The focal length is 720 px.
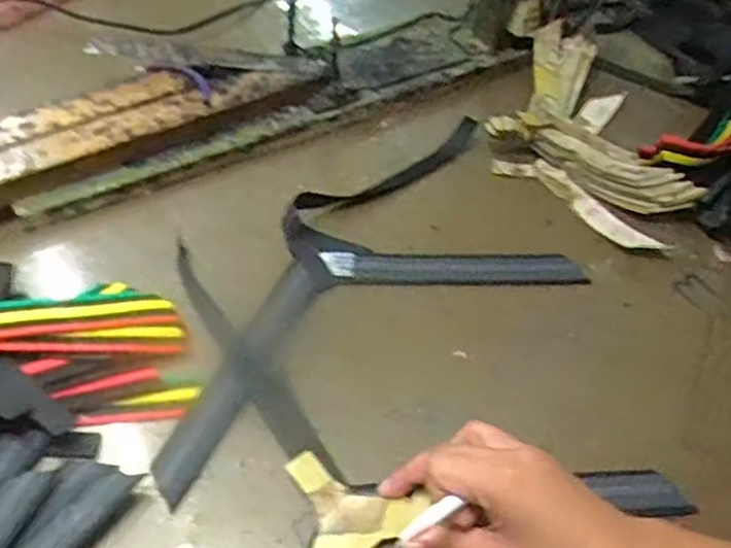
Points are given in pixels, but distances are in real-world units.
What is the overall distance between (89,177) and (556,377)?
388mm

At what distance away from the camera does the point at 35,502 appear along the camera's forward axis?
0.413 m

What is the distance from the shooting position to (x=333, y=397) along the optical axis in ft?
1.571

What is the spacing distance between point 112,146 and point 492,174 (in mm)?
317

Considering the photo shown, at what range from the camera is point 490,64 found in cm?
75.4

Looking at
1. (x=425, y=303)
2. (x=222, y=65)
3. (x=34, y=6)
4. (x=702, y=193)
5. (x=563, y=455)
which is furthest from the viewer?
(x=34, y=6)

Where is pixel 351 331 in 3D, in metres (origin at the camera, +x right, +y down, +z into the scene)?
(-0.010, 0.040, 0.503)

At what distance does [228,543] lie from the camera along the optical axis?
0.412 m

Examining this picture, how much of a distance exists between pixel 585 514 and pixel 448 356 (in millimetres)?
157

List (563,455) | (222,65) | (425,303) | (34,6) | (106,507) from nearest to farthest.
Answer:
(106,507)
(563,455)
(425,303)
(222,65)
(34,6)

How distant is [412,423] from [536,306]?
0.463 feet

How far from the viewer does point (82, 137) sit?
579 millimetres

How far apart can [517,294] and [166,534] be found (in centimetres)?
29.6

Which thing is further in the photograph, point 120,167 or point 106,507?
point 120,167

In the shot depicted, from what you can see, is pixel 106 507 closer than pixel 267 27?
Yes

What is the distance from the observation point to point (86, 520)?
16.04 inches

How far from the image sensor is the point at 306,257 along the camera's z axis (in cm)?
55.2

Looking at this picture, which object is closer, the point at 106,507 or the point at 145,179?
the point at 106,507

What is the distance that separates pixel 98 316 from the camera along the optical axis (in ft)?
1.575

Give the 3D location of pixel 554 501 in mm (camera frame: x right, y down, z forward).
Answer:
(97, 116, 371)

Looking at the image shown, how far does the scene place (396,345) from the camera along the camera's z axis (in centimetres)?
50.0

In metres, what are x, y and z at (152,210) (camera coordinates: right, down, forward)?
(-0.169, -0.050, 0.573)

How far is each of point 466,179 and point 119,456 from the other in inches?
13.99
